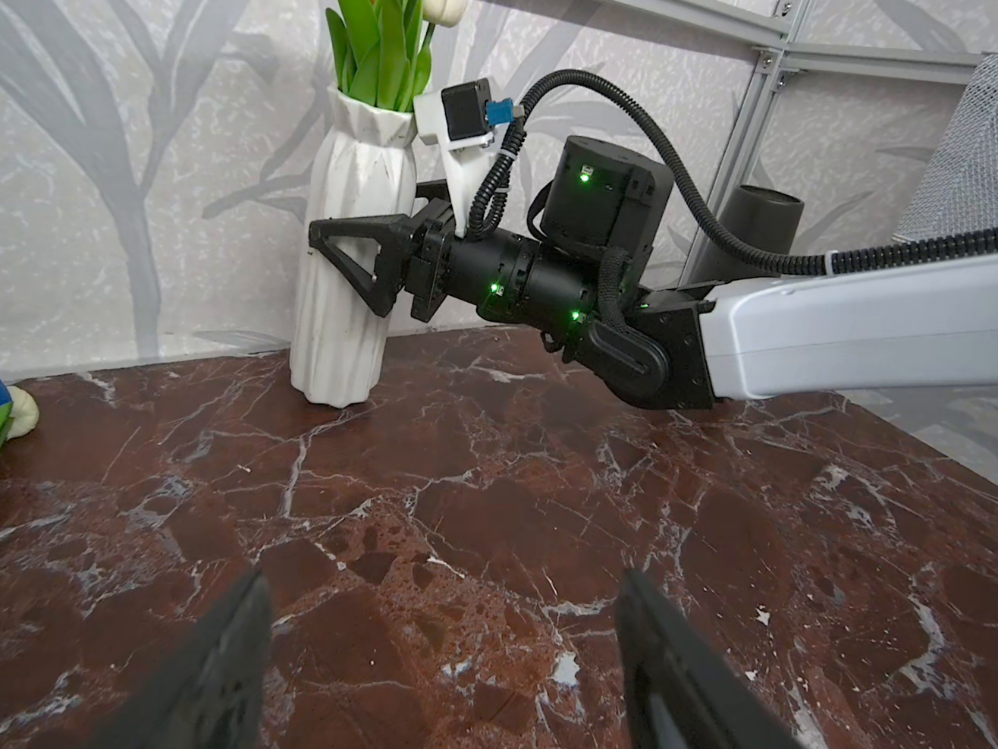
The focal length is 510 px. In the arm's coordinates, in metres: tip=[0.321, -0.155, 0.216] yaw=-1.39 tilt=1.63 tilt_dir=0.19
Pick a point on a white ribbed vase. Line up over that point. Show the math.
White ribbed vase: pixel (339, 342)
Spot straight below the gripper: below the picture
Error right in the picture ≈ -0.062 m
Error up in the picture ≈ 0.308 m
Picture right, in the arm's axes = (cos(yaw), sin(yaw)) = (cos(-1.39), sin(-1.39)) = (0.180, -0.984)
Picture up, in the arm's axes = (-sin(yaw), cos(yaw)) = (0.984, 0.180)
Move = error right · picture right + error up · picture up = -0.062 · (0.180, -0.984) + 0.308 · (0.984, 0.180) = (0.292, 0.116) m
Goal = tip + move = (0.321, -0.155) + (0.292, 0.116) = (0.613, -0.039) m
Distance to move = √(0.292² + 0.116²) = 0.314 m
Lined up before moving (within 0.02 m)? 0.314 ≥ 0.02, so no
